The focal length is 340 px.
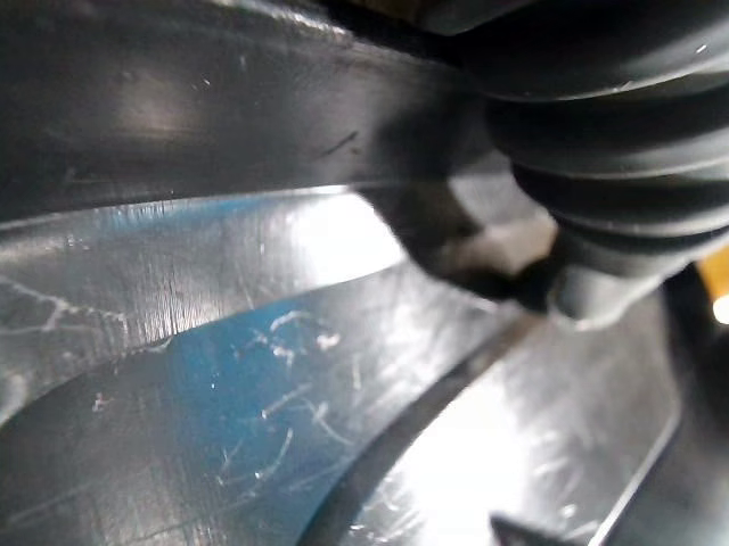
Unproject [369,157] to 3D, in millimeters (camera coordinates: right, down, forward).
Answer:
(-1, -40, 109)

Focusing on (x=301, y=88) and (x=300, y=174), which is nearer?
(x=301, y=88)

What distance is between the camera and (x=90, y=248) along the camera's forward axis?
0.073 metres

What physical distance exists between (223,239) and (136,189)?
3.0 centimetres

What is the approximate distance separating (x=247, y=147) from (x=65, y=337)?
9.4 centimetres

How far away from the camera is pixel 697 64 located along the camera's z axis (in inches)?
2.59

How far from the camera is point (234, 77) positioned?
0.202 ft

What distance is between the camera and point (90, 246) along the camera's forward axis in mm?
73

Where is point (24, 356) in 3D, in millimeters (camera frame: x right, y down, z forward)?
(-66, 14, 65)

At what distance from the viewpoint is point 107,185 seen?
0.071m

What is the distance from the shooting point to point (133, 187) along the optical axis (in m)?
0.074

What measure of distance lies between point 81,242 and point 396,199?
0.292 ft

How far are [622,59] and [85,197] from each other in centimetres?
11.4

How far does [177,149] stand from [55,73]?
0.022 m

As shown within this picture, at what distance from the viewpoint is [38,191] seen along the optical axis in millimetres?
66

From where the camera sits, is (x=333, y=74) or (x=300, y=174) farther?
(x=300, y=174)

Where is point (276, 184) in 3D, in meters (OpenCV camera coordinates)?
(-0.027, -0.027, 0.095)

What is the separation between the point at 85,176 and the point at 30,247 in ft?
0.057

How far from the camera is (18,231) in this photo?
2.64 inches

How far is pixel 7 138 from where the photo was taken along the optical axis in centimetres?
6.8
